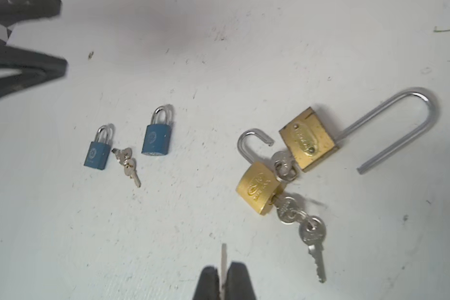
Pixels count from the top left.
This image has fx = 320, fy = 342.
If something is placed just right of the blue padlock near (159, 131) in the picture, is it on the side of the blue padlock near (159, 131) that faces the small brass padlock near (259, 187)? yes
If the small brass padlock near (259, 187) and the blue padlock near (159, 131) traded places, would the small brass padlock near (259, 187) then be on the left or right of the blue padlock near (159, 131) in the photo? left
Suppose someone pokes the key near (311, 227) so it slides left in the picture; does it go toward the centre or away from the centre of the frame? toward the centre
